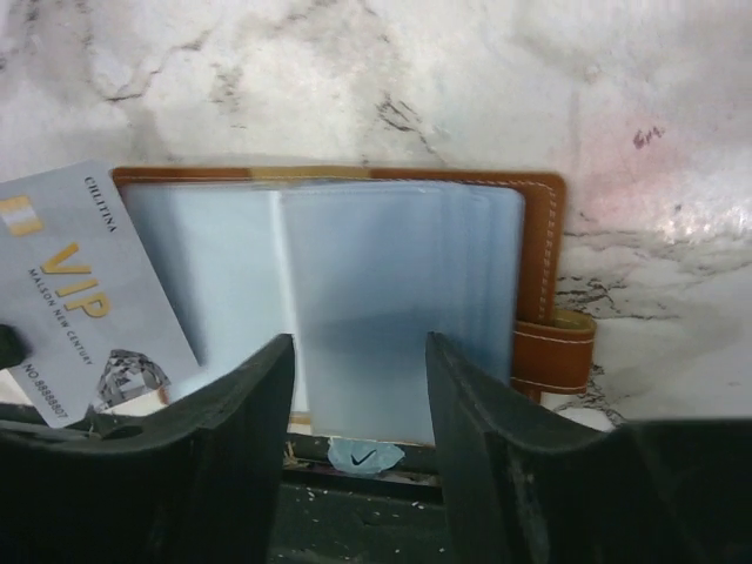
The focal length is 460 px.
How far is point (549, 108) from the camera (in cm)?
12.5
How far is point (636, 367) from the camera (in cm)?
14.2
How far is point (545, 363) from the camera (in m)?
0.137
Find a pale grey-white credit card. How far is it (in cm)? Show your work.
Position in the image: (85, 302)
Edges: (29, 177), (118, 403)
Span in the image = √((118 − 29)² + (403 − 177)²) = 243 px
True span ≈ 8.4 cm
Distance = focal length × true span ÷ span in the image = 460 × 8.4 ÷ 243 = 15.9 cm
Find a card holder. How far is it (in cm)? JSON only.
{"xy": [555, 340], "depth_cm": 13.4}
